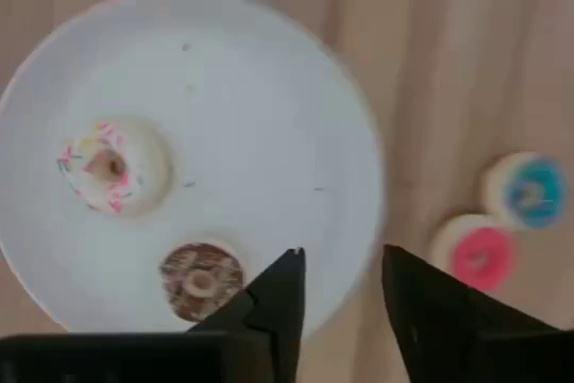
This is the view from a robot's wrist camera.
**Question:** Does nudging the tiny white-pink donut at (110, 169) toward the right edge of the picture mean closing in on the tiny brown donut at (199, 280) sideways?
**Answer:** yes

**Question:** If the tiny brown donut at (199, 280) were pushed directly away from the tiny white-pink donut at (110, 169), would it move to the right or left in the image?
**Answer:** right

